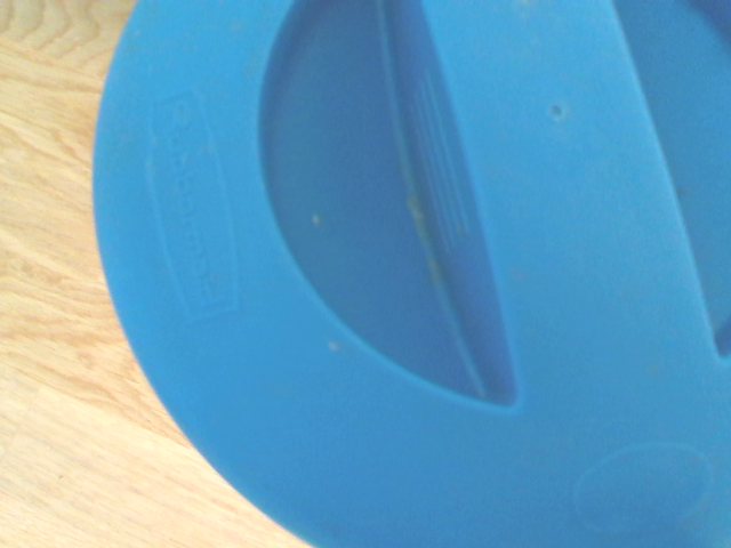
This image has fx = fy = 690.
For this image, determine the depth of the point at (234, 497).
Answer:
Roughly 319 mm
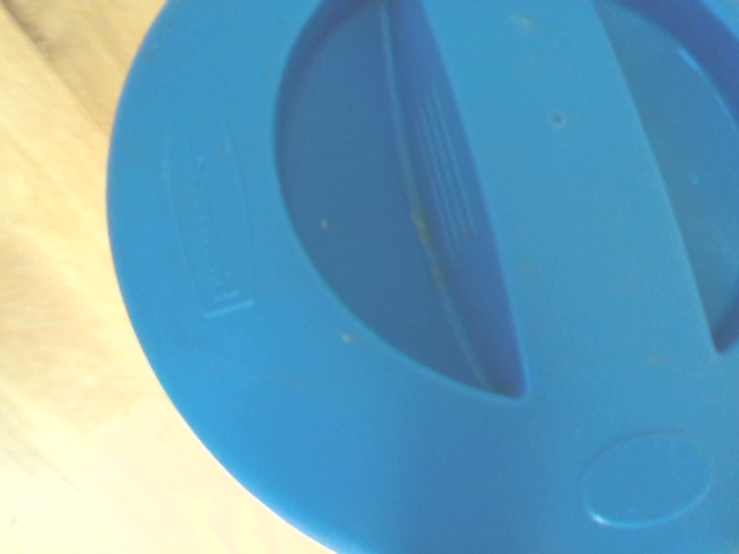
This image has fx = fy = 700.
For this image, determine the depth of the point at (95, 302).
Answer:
Roughly 330 mm
